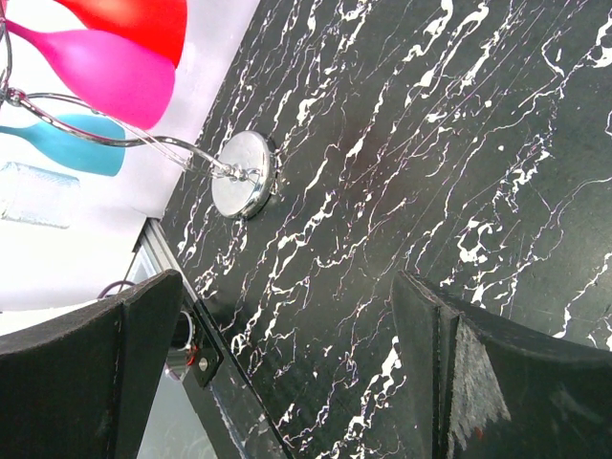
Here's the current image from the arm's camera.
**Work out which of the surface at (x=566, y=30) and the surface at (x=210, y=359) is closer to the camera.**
The surface at (x=566, y=30)

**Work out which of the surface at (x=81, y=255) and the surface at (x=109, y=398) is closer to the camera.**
The surface at (x=109, y=398)

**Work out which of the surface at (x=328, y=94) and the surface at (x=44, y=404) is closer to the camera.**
The surface at (x=44, y=404)

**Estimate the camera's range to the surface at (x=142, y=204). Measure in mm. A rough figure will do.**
Around 798 millimetres

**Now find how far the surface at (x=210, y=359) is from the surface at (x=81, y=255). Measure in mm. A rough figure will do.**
Around 414 millimetres

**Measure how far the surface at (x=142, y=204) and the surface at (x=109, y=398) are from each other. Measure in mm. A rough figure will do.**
Around 777 millimetres

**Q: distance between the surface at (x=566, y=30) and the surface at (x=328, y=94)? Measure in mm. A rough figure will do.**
Around 272 millimetres

